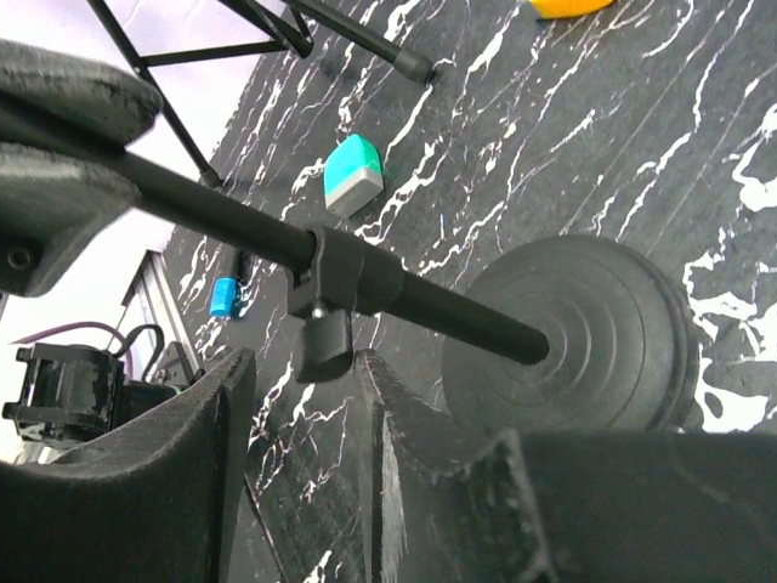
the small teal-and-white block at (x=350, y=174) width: 5.2 centimeters.
